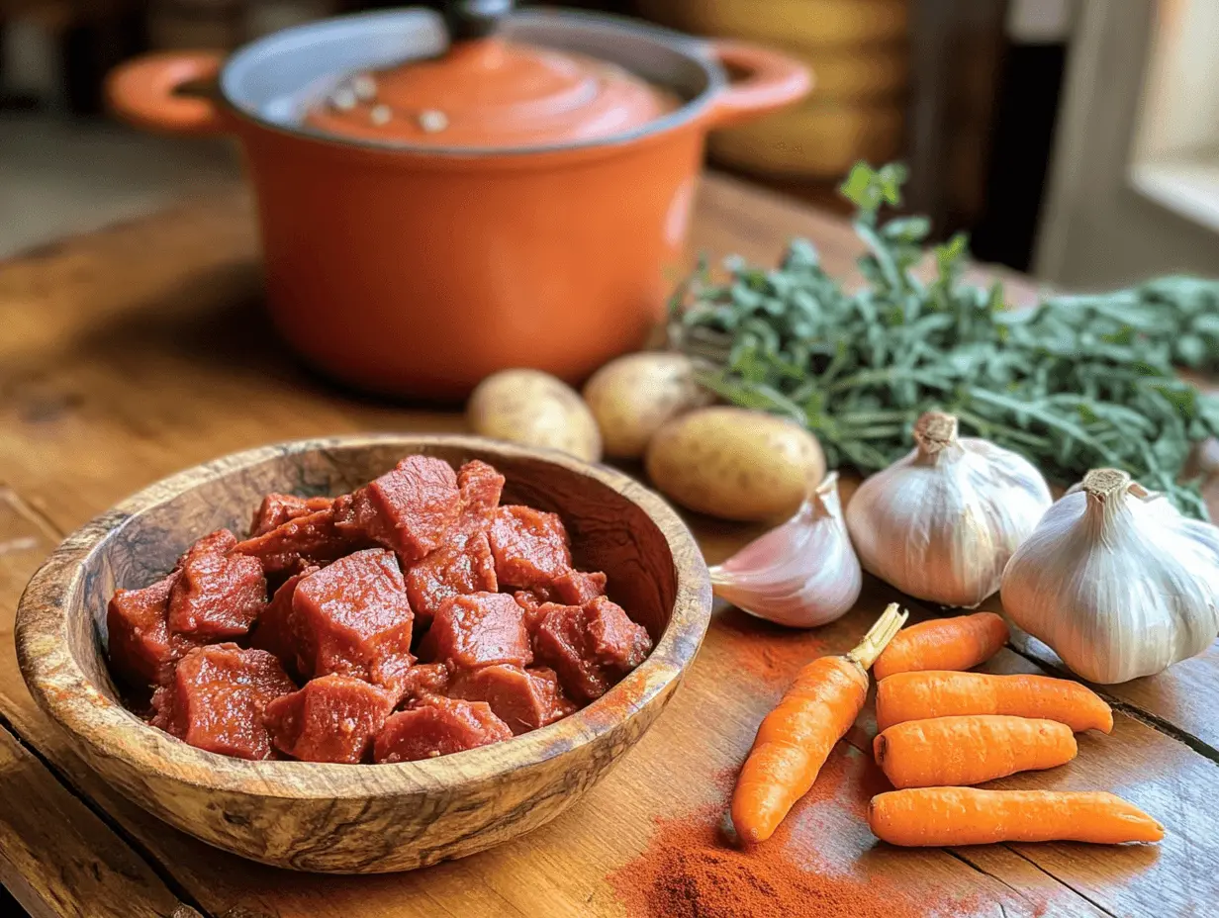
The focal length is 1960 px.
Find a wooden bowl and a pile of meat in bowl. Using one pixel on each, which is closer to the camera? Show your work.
Wooden bowl: pixel (339, 791), depth: about 49.9 cm
Pile of meat in bowl: pixel (374, 624), depth: about 56.1 cm
Comparison: 49.9 < 56.1
Closer to the camera: wooden bowl
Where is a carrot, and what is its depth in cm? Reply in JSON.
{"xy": [1004, 817], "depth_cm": 57.5}
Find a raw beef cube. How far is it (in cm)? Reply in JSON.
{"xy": [222, 700], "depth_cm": 54.9}
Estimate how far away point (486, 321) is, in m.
0.793
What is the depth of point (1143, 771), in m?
0.605
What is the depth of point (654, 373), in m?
0.791
